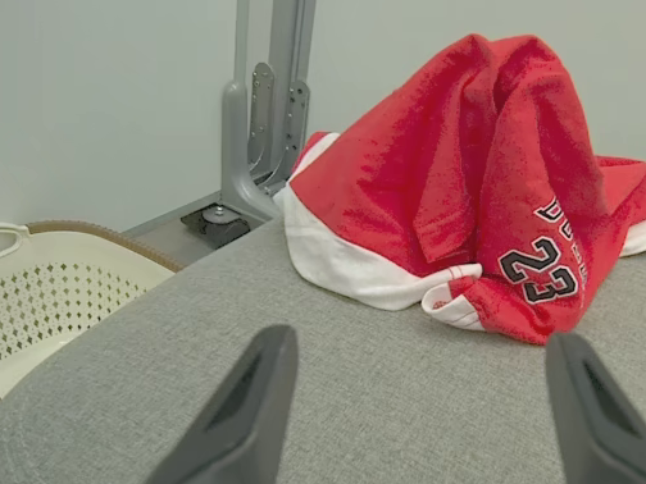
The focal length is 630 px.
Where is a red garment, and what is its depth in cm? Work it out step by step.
Location: (478, 185)
Endpoints: (360, 301), (584, 114)
Size in the image = √((584 − 360)² + (301 − 114)²) = 292 px
Real size ≈ 14.5 cm
Distance from the camera = focal length × real size / size in the image = 630 × 14.5 / 292 = 31.3 cm
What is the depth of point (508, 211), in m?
0.308
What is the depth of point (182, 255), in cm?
85.8
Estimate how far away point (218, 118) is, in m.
0.838
